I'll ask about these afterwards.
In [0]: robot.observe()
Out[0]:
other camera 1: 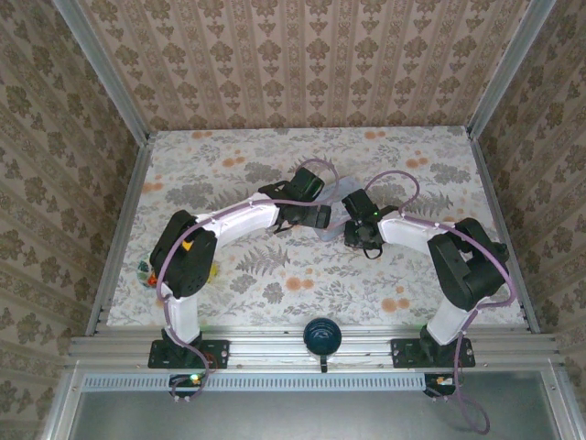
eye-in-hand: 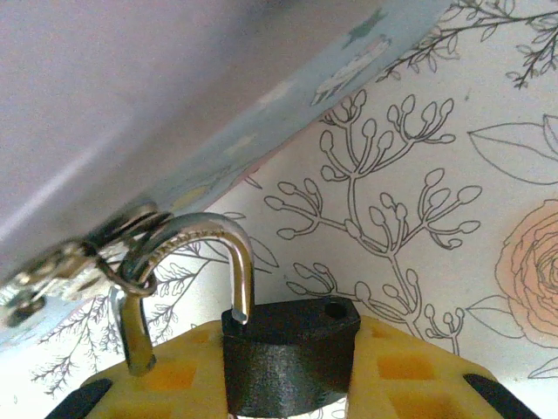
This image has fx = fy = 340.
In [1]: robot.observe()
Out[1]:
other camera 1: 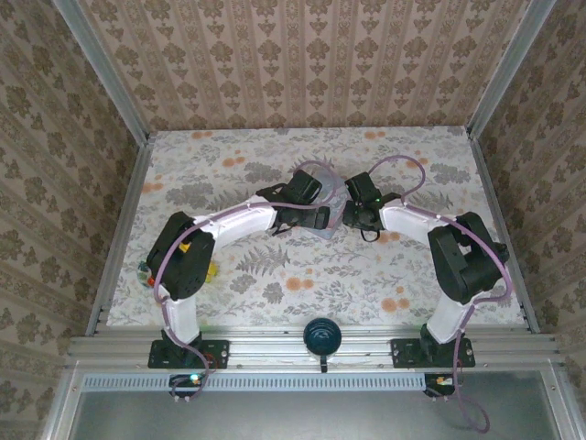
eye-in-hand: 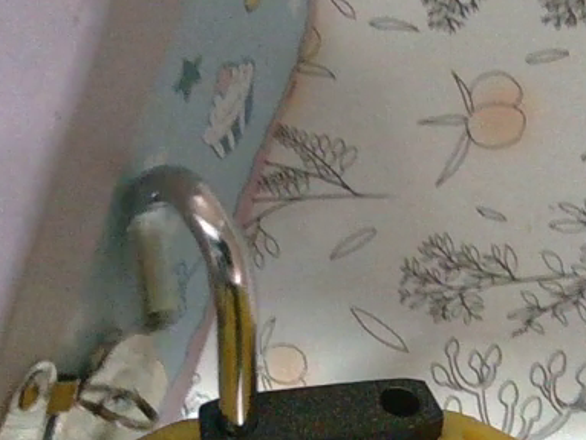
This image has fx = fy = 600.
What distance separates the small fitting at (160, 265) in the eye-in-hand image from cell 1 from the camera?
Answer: 8.7 centimetres
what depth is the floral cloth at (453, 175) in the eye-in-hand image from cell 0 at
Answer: 8.7 centimetres
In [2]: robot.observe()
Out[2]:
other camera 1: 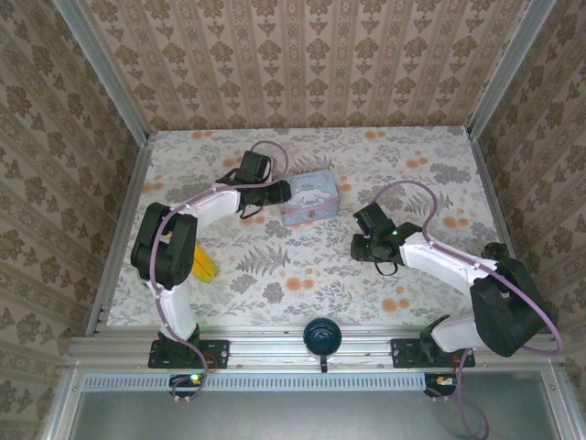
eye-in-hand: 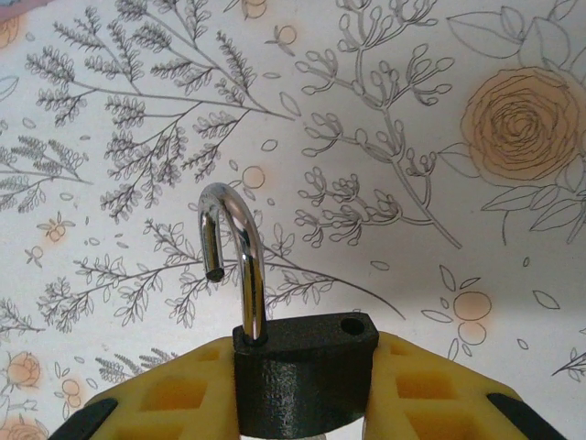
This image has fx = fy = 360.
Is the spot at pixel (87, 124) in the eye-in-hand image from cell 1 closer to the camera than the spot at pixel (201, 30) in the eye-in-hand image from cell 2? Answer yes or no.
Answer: yes
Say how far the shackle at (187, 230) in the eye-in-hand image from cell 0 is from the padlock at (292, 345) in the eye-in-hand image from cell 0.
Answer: 3.4 centimetres
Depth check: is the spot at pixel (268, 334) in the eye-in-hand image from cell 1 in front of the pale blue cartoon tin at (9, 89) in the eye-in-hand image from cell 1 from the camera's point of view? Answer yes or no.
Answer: no
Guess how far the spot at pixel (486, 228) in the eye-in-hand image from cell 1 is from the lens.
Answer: 11.9 centimetres
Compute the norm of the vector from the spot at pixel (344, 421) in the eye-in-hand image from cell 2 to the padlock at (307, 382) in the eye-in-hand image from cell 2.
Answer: 1.6 centimetres
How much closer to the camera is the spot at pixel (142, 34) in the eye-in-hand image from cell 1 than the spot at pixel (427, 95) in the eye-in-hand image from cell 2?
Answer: 6.1 centimetres
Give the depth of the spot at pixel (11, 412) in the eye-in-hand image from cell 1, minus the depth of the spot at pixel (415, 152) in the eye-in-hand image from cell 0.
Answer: -2.3 centimetres
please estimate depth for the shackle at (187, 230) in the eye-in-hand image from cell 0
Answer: 6.2 centimetres
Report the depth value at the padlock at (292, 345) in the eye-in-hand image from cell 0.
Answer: 7.4 centimetres
